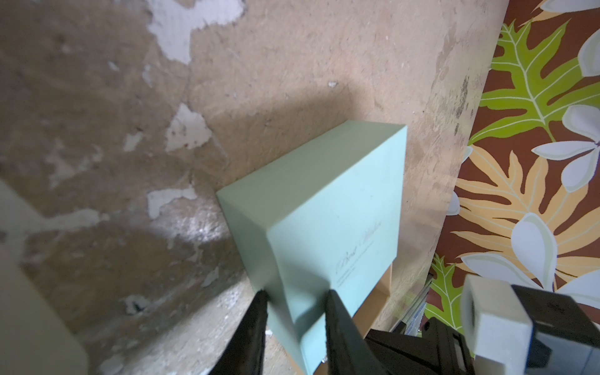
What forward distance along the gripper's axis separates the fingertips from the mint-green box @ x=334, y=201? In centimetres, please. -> 0.6 centimetres
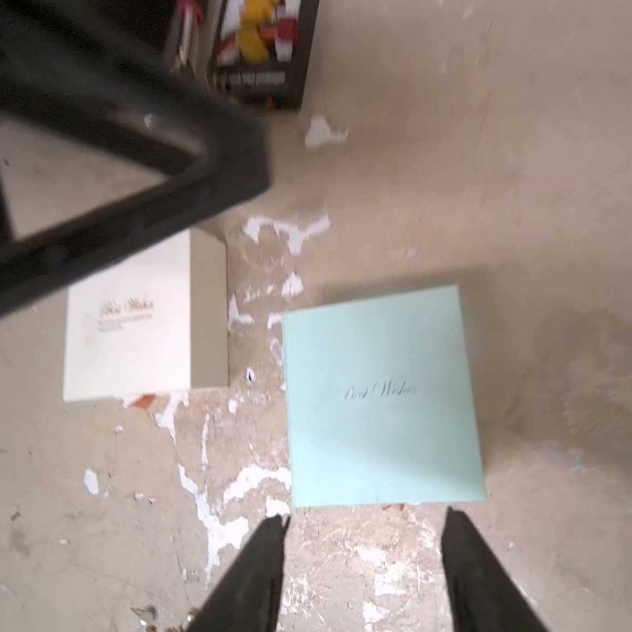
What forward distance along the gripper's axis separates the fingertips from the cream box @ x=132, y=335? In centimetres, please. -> 13.0 centimetres
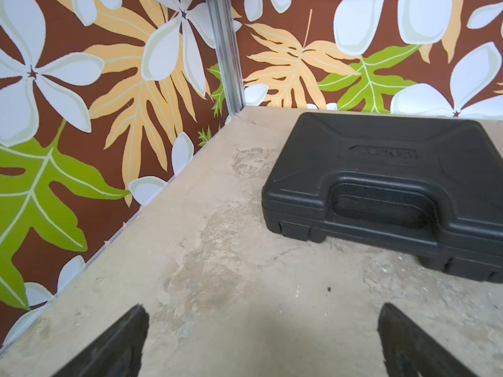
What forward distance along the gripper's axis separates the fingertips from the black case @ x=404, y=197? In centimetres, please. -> 13.5 centimetres
